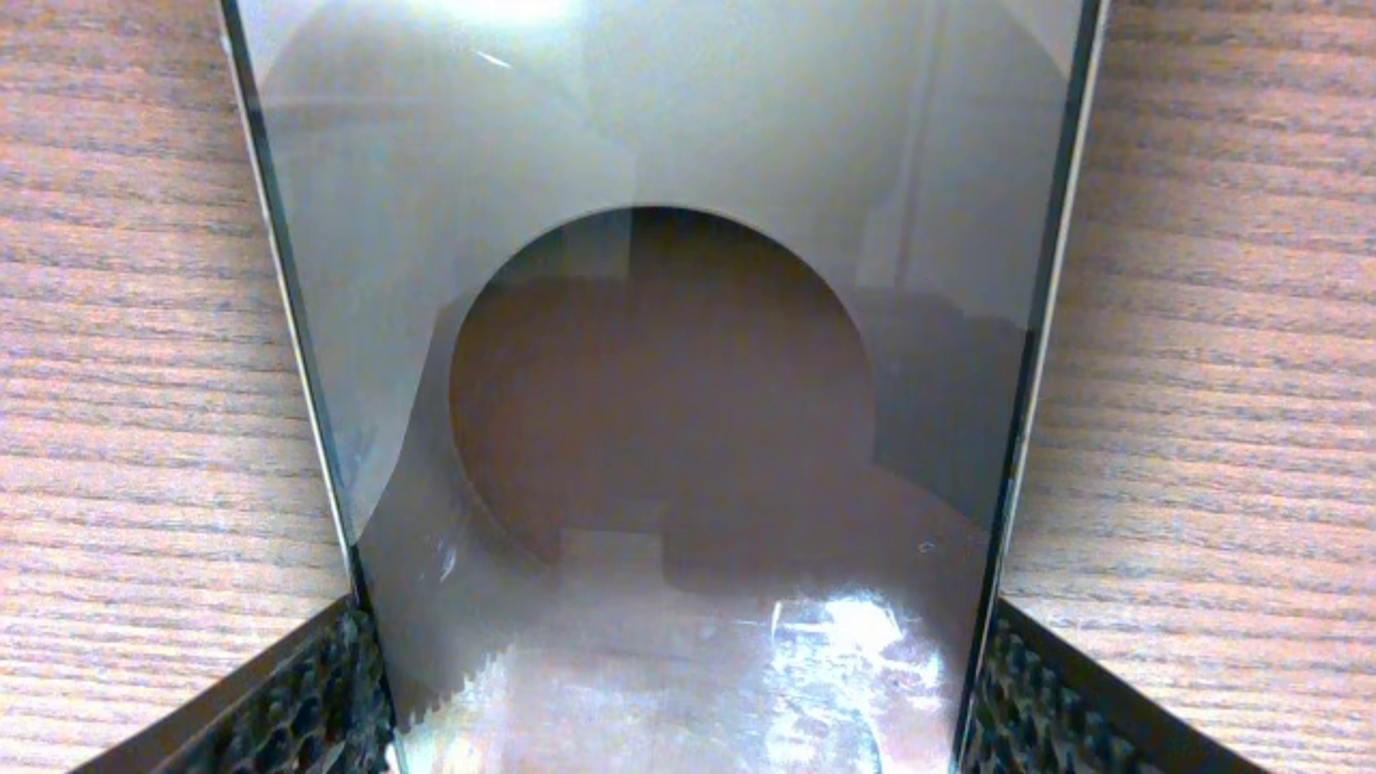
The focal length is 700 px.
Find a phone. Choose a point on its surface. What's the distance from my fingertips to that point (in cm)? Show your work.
Where the fingertips would meet: at (687, 635), depth ~ 9.5 cm
Phone: at (667, 224), depth ~ 7.1 cm
Forward = object depth - fingertip depth = 7.1 - 9.5 = -2.4 cm
Right of the fingertips ~ -0.2 cm
Down from the fingertips ~ -5.0 cm
Total distance = sqrt(forward**2 + right**2 + down**2) = sqrt((-2.4)**2 + (-0.2)**2 + (-5.0)**2) = 5.5 cm
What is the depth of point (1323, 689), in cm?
9.9
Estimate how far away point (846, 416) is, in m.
0.078
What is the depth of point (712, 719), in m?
0.091
